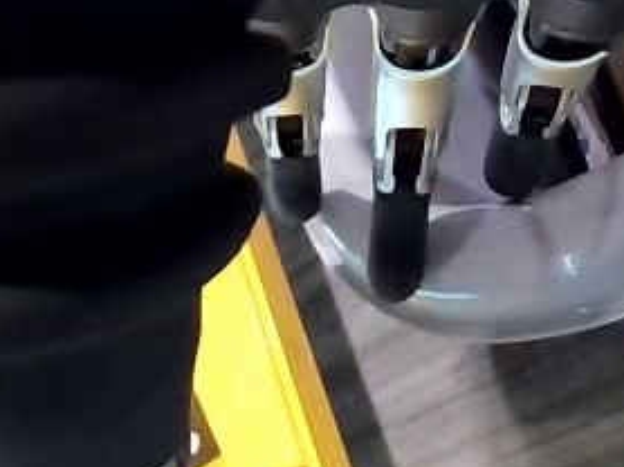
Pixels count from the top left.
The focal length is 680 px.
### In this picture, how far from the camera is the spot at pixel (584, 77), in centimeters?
Around 12.2 cm.

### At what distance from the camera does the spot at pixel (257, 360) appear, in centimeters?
Its depth is about 52.7 cm.

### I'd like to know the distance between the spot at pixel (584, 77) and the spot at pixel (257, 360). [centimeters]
Estimated: 43.2 cm.

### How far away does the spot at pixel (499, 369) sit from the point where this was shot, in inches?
That's 25.1 in.

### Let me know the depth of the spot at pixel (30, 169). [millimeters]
About 46 mm from the camera.

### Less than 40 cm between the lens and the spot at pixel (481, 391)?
no

